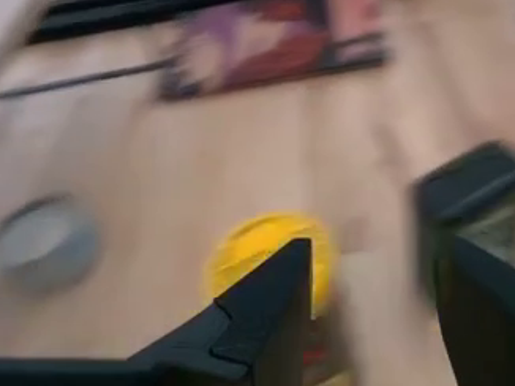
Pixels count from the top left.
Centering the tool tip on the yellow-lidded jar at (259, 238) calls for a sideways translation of 4 cm to the left.
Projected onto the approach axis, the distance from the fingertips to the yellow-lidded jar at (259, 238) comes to 8 cm.
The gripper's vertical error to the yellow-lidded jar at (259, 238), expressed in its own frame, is 4 cm down.
